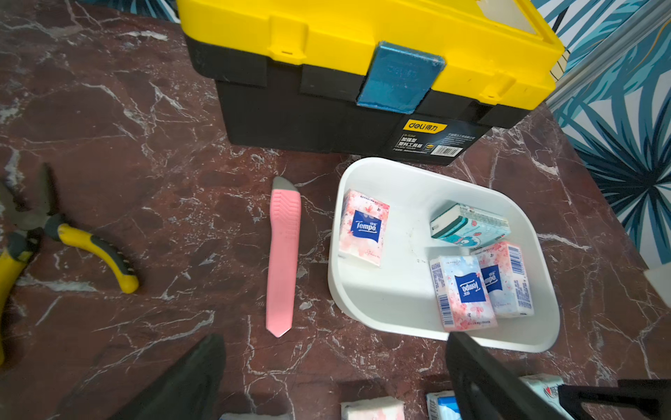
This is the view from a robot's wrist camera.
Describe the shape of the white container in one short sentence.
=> It is a shallow, open rectangle with rounded corners.
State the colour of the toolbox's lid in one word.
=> Yellow
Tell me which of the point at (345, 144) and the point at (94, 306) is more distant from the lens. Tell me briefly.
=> The more distant is the point at (345, 144).
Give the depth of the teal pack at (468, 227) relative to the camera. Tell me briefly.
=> I'd say 278 mm.
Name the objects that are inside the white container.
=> tissue packs
